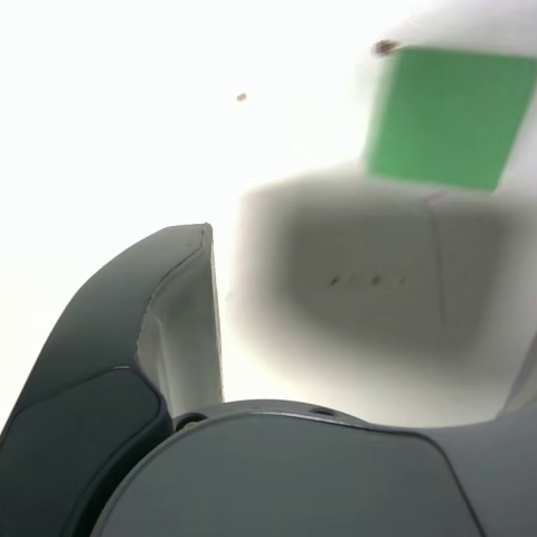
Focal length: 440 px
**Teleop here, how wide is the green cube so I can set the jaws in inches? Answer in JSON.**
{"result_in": 1.7}

